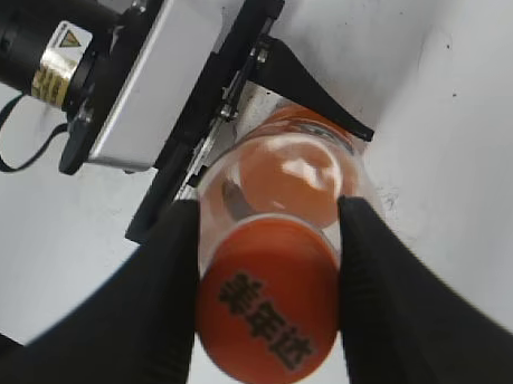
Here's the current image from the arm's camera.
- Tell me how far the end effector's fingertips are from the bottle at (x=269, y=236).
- ~1.1 cm
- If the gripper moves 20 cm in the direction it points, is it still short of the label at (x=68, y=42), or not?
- Nope
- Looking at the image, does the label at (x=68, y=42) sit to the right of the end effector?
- Nope
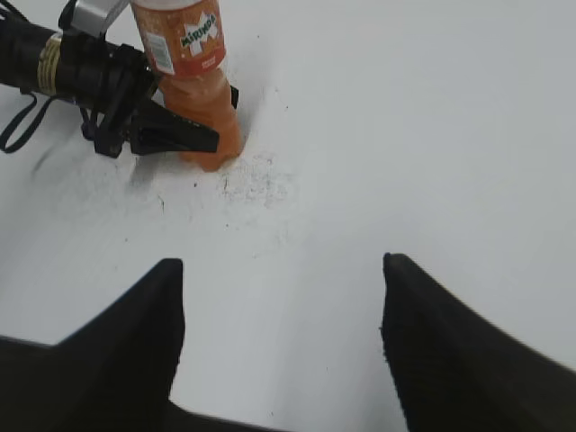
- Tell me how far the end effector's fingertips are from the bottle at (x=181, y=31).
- ~23.0 cm
